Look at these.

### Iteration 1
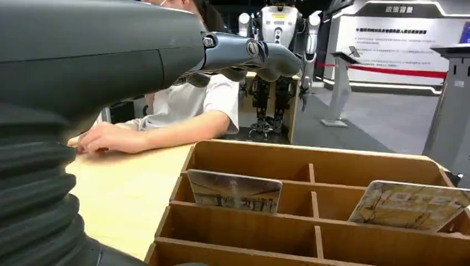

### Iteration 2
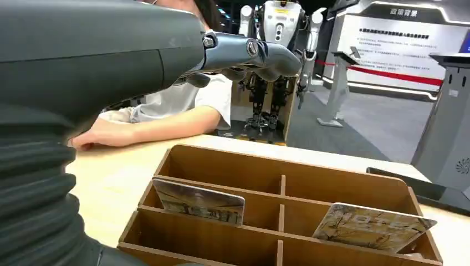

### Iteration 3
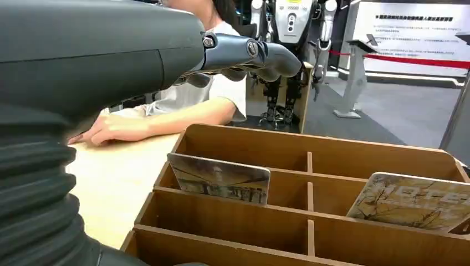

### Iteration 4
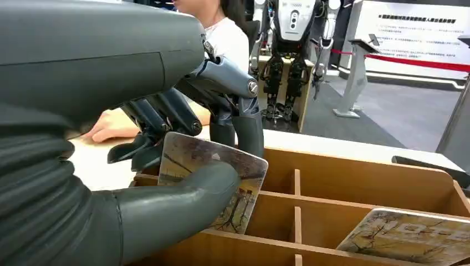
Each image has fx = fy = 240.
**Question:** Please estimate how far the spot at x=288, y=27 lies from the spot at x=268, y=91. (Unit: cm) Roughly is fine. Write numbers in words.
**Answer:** Fifty-four centimetres

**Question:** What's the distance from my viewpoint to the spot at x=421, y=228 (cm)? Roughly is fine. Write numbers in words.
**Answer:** Ten centimetres

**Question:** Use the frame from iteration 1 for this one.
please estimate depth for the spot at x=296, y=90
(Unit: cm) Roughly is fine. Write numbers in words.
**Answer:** Two hundred ten centimetres

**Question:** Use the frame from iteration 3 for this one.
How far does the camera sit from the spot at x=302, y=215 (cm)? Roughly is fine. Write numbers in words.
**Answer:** Twelve centimetres

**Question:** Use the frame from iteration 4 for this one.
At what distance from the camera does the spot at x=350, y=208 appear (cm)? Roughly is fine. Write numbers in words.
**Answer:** Thirteen centimetres

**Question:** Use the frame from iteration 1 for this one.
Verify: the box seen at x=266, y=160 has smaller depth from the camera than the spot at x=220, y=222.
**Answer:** No

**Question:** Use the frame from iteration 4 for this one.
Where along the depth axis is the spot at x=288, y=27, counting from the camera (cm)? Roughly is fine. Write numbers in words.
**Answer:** One hundred seventy-six centimetres

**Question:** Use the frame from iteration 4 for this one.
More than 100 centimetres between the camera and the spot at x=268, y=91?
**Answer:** Yes

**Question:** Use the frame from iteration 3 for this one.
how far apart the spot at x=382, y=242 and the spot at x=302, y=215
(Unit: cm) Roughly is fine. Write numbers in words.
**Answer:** Four centimetres

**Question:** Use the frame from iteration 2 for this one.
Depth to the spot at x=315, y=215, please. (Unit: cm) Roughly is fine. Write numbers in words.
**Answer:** Sixteen centimetres

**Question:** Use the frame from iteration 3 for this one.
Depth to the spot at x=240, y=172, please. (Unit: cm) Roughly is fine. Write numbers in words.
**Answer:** Eleven centimetres

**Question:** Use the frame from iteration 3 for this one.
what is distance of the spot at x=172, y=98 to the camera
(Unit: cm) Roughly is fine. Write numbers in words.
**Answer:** Eighty-two centimetres

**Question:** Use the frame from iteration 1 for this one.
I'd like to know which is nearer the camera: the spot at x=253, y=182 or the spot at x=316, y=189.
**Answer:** The spot at x=253, y=182

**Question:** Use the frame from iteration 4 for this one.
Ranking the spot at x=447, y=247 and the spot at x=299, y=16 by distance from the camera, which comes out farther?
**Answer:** The spot at x=299, y=16

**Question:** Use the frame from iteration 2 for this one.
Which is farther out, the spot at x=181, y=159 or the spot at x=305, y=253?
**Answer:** The spot at x=181, y=159

